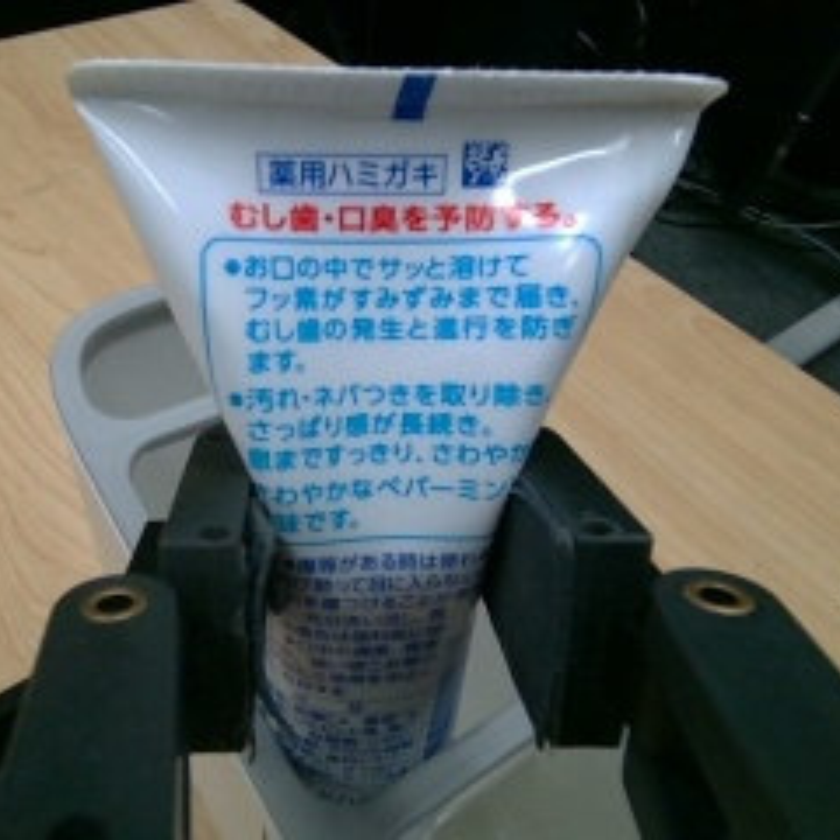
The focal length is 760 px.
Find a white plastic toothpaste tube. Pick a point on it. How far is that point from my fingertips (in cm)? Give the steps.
Where the fingertips would meet: pixel (370, 464), depth ≈ 11.2 cm
White plastic toothpaste tube: pixel (390, 218), depth ≈ 7.2 cm
Forward = object depth − fingertip depth = 7.2 − 11.2 = -4.0 cm
Right of the fingertips ≈ -0.1 cm
Down from the fingertips ≈ -2.6 cm
Total distance = √(forward² + right² + down²) = √((-4.0)² + (-0.1)² + (-2.6)²) = 4.8 cm
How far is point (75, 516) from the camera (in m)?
0.260
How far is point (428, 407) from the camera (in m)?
0.078
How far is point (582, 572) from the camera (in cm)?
7.2
